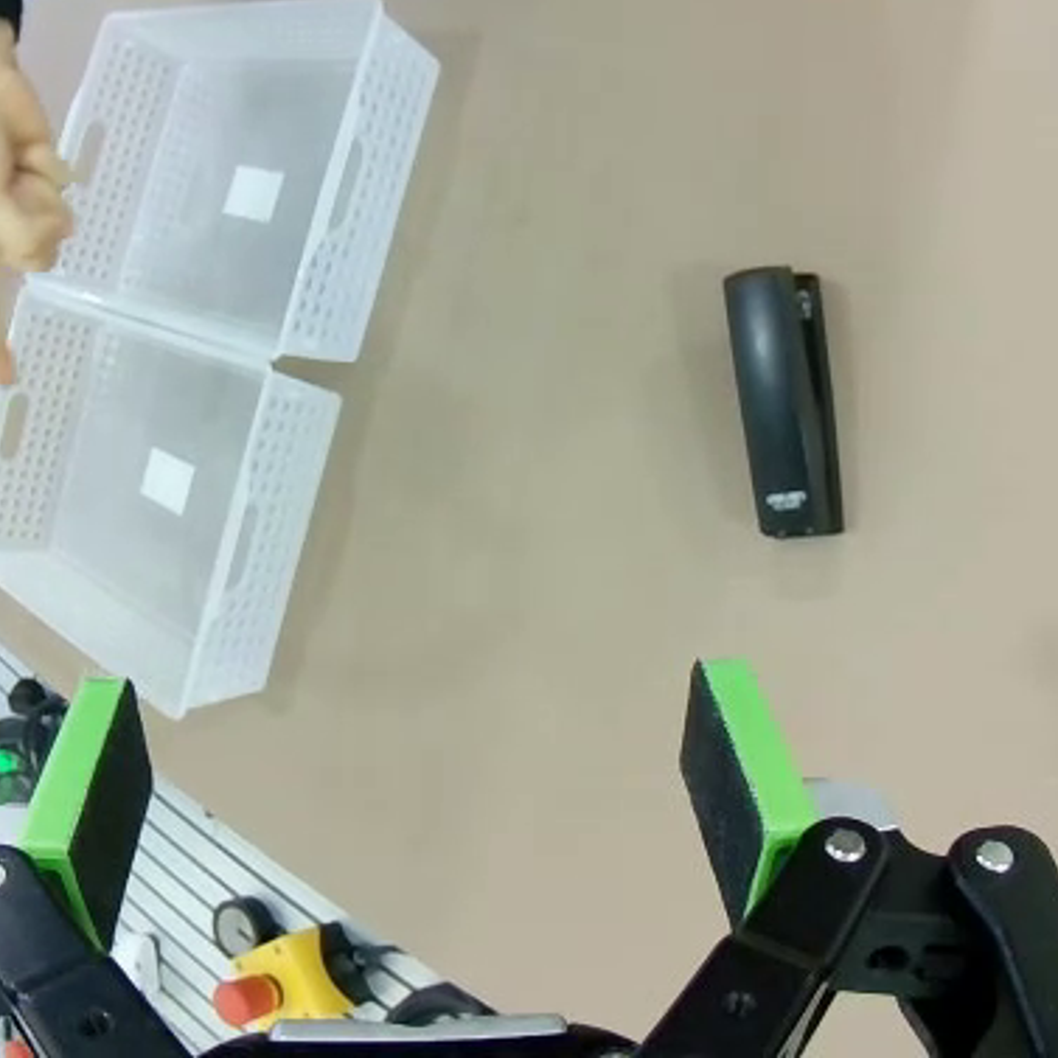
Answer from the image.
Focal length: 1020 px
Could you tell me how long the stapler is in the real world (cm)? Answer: approximately 11.3 cm
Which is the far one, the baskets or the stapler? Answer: the baskets
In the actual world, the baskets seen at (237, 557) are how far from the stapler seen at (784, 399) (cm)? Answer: approximately 30.9 cm
